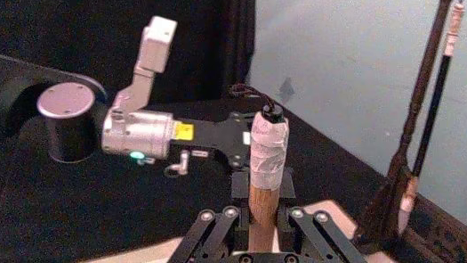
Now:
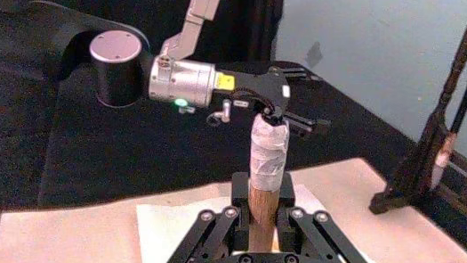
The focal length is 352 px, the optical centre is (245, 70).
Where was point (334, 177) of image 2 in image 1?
hidden
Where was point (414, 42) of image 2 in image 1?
[379, 77]
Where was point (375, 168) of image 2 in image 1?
[345, 210]
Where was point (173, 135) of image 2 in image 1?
[136, 185]
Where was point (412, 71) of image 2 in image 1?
[379, 107]
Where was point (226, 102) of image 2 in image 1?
[184, 153]
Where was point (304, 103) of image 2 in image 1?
hidden
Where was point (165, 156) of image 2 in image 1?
[125, 210]
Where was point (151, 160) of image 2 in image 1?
[110, 216]
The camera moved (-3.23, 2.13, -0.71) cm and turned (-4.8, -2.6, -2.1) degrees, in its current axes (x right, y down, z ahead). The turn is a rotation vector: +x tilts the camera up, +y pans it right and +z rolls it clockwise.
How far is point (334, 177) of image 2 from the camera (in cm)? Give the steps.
Match in image 1: hidden, so can't triangulate
Depth: about 51.2 cm
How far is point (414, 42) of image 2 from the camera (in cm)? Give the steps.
Match in image 1: (379, 77)
Lens distortion: small
Without the rotation = (379, 77) rotated by (4.8, 2.6, 2.1) degrees = (398, 53)
Disparity in x = 398 - 414 = -16 px
Pixels from centre = 398 - 245 = 153 px
Depth = (focal length * move right - pixels from centre * move ahead) / disparity = (352 * (-3.23) - 153 * (-0.71)) / (-16) = (-1136.96 - (-108.63)) / (-16) = -1028.33 / (-16) = 64.3 cm
